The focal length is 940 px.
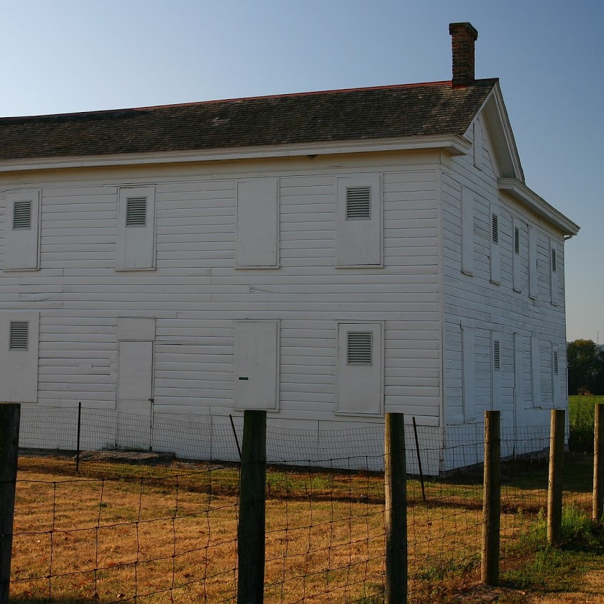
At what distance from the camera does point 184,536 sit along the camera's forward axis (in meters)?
11.2

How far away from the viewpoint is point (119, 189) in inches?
861

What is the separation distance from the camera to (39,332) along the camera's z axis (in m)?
22.3

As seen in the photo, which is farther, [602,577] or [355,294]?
[355,294]

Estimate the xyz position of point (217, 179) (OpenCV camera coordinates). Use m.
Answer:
(-1.88, -2.75, 21.05)

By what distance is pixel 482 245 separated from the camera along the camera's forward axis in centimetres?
2254

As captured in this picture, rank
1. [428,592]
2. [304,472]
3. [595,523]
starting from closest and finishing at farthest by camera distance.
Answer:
[428,592]
[595,523]
[304,472]

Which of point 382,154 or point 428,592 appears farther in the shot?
point 382,154

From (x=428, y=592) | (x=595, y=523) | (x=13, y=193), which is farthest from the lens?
(x=13, y=193)

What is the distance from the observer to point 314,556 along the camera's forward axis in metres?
9.96

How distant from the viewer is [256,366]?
67.2 feet

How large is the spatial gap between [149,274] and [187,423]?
11.4 ft

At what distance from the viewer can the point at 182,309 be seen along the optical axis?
2123 cm

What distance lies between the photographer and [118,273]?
21720 mm

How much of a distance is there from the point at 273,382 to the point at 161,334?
2932 millimetres

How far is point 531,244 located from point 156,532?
60.9 ft

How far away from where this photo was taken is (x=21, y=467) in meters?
18.7

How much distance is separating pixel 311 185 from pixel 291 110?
2687 millimetres

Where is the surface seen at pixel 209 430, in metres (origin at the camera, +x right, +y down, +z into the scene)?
(-2.04, 2.83, 20.80)

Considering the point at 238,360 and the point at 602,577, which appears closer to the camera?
the point at 602,577

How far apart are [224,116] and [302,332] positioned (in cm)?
595

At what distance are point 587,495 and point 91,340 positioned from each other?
11493 millimetres

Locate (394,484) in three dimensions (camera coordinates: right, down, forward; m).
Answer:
(0.71, 1.40, 7.30)
